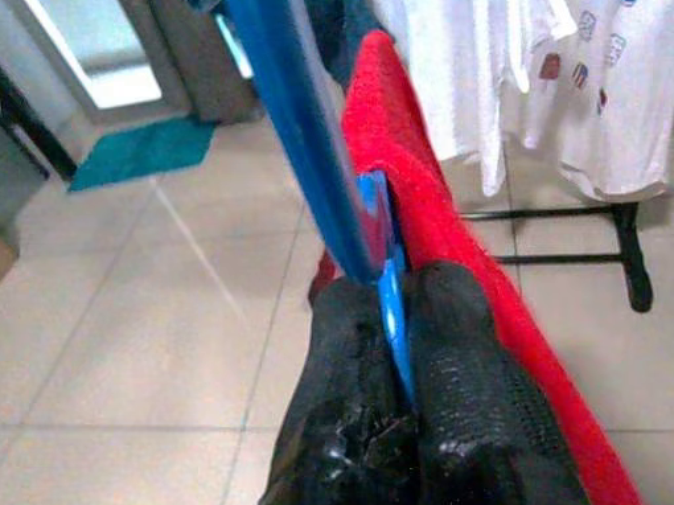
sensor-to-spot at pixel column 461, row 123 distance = 32.6 inches
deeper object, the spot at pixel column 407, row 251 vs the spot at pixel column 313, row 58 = The spot at pixel column 407, row 251
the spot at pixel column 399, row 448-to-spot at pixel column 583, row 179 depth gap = 31.8 inches
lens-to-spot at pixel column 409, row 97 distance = 6.8 inches
